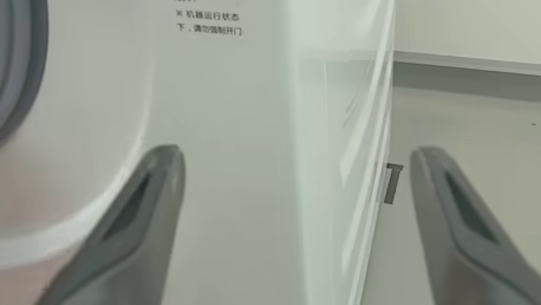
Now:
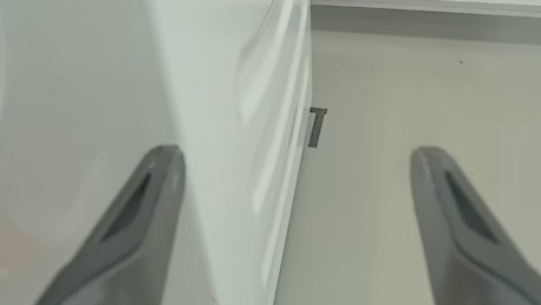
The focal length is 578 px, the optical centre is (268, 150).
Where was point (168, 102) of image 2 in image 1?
[293, 164]
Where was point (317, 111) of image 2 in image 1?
[393, 167]
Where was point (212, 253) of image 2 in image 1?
out of view
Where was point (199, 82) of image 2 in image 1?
[316, 146]
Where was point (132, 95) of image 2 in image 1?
[260, 157]
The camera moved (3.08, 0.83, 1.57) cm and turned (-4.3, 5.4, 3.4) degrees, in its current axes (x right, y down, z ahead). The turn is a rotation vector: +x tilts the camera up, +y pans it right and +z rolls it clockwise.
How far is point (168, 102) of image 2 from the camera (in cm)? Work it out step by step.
Same point in image 1: (293, 164)
Lens distortion: small
Without the rotation = (293, 164) rotated by (4.3, -5.4, -3.4) degrees = (238, 121)
Disparity in x = 238 − 168 = 70 px
Pixels from centre = 238 − 268 = -30 px
Depth = (focal length × move right − pixels from centre × move ahead) / disparity = (578 × 3.08 − (-30) × 1.57) / 70 = (1780.24 − (-47.1)) / 70 = 1827.34 / 70 = 26.1 cm
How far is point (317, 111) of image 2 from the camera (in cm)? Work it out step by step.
Same point in image 1: (393, 167)
Lens distortion: small
Without the rotation = (393, 167) rotated by (4.3, -5.4, -3.4) degrees = (337, 118)
Disparity in x = 337 − 317 = 20 px
Pixels from centre = 337 − 268 = 69 px
Depth = (focal length × move right − pixels from centre × move ahead) / disparity = (578 × 3.08 − 69 × 1.57) / 20 = (1780.24 − 108.33) / 20 = 1671.91 / 20 = 83.6 cm
